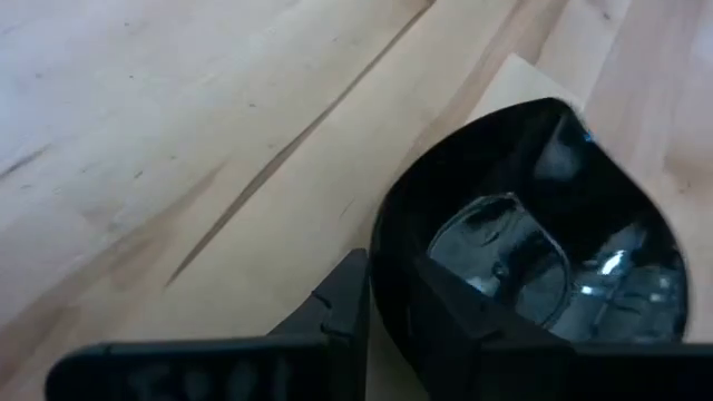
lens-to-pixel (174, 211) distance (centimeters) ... 10.7
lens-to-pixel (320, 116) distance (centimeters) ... 13.2
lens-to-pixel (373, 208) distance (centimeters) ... 12.3
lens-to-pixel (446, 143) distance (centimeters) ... 11.6
